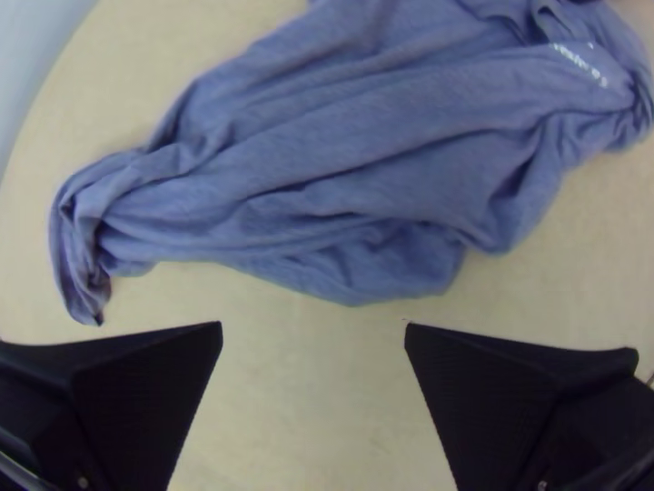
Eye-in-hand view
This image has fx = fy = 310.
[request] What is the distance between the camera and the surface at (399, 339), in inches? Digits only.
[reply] 8.5
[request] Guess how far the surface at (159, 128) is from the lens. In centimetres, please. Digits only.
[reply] 20.3
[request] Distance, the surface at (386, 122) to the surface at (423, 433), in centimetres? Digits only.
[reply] 24.2
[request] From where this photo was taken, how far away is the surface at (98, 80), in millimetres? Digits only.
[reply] 219
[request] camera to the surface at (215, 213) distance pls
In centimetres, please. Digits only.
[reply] 20.2
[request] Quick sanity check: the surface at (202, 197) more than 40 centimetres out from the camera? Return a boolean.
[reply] false
